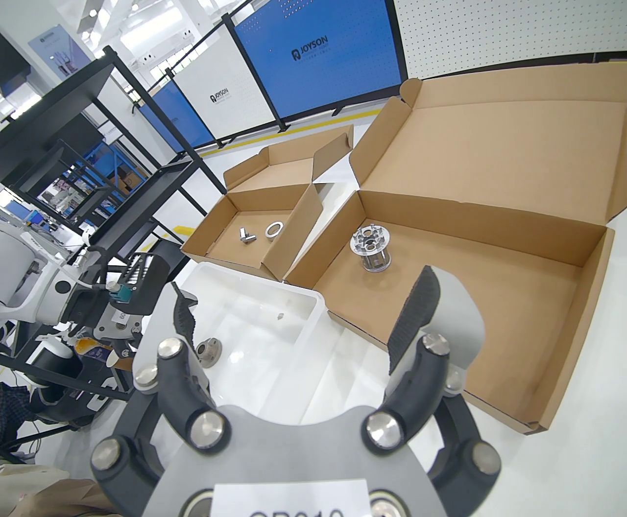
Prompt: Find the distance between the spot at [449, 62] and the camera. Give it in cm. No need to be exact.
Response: Looks like 123 cm.

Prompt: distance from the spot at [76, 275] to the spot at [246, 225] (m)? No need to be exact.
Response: 0.41 m or so.

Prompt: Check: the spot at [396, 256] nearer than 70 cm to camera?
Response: yes

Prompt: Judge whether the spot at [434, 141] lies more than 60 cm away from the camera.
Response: no

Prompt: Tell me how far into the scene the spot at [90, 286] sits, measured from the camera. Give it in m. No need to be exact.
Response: Roughly 0.26 m from the viewpoint.

